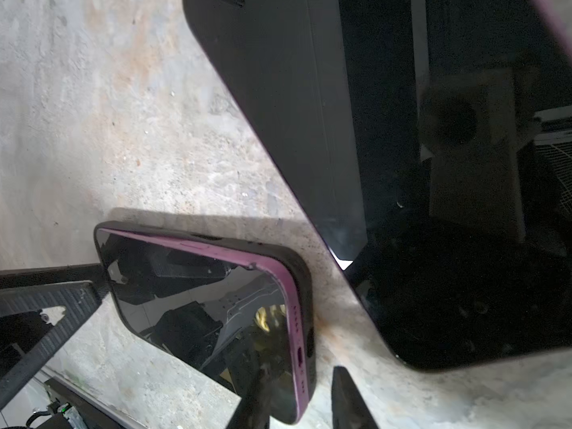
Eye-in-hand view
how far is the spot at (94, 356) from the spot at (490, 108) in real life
About 35.2 cm.
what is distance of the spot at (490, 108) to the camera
About 6.0 cm.
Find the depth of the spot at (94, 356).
About 27.0 cm.
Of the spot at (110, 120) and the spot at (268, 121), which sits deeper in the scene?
The spot at (110, 120).
